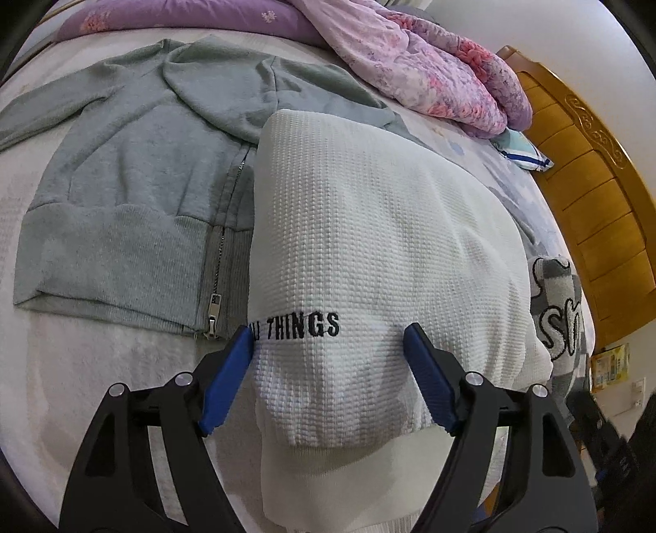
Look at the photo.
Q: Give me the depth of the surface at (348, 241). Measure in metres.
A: 0.108 m
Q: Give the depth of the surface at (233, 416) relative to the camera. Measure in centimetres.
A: 12.6 cm
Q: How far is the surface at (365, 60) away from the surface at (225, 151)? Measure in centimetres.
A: 42.1 cm
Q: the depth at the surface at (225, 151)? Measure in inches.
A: 7.6 in
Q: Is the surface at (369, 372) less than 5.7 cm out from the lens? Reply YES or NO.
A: NO
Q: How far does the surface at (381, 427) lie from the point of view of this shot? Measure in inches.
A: 3.6 in
